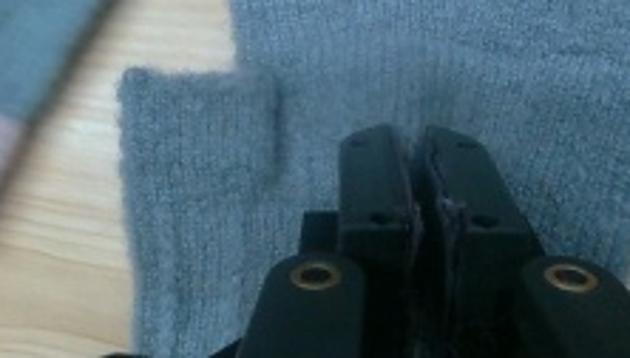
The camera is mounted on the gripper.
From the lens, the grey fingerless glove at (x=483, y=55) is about 95 millimetres away.
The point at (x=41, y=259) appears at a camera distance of 186 millimetres.
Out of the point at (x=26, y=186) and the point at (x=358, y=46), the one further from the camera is the point at (x=26, y=186).
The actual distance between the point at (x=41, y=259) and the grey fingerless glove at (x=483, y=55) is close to 147 millimetres.
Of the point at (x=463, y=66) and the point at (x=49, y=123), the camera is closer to the point at (x=463, y=66).
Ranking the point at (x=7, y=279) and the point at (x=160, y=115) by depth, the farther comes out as the point at (x=7, y=279).
